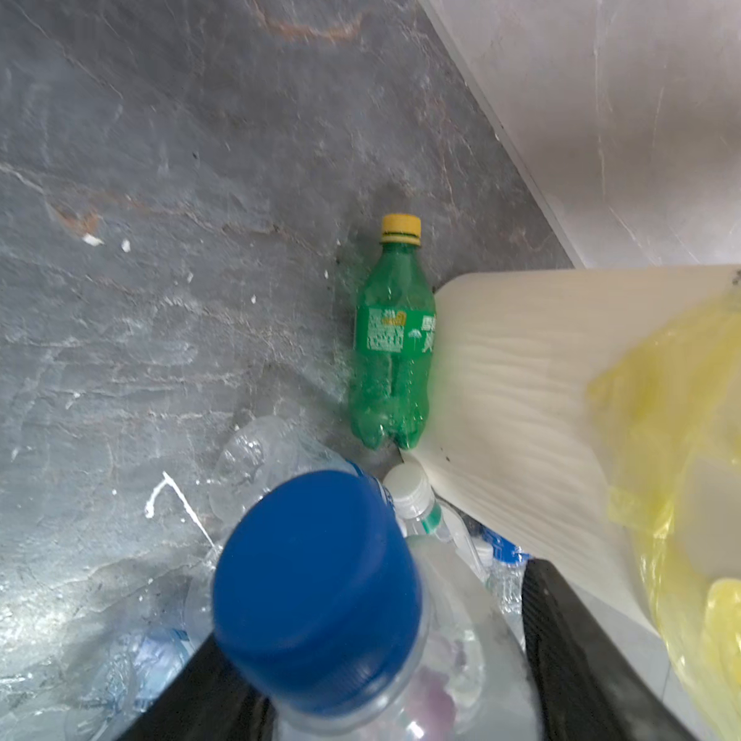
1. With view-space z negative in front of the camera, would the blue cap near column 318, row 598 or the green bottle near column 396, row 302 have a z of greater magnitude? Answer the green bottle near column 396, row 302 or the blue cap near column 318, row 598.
the green bottle
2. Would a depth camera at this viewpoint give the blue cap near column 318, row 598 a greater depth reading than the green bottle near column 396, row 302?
no
